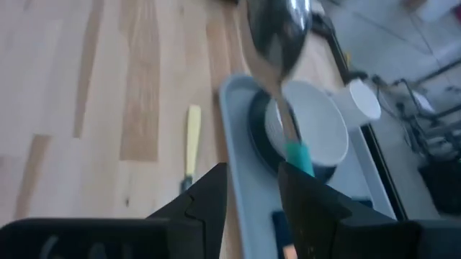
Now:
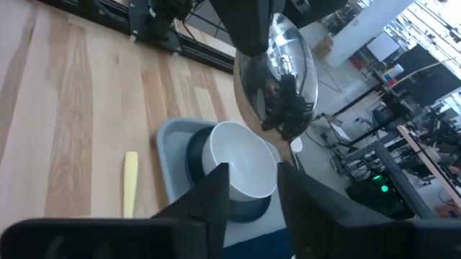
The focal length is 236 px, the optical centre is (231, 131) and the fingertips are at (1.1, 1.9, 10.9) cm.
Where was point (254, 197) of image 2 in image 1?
[321, 163]
